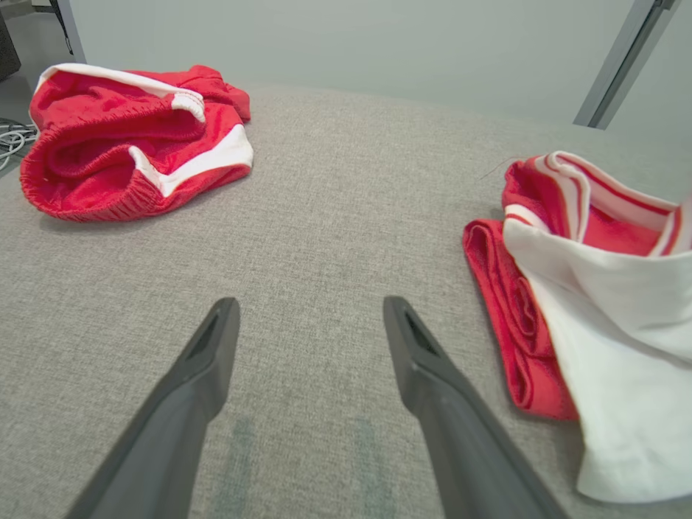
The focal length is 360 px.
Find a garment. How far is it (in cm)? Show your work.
Location: (116, 172)
Opposite edges: (36, 141), (249, 145)
Apparent size = sqrt((249 - 36)^2 + (145 - 141)^2) = 213 px
Real size: about 12.4 cm
Distance = focal length * real size / apparent size = 360 * 12.4 / 213 = 21.0 cm
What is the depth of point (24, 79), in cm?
136.4
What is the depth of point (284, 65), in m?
0.677
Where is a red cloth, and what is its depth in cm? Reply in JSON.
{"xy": [538, 389], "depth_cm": 14.0}
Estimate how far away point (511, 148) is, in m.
0.304
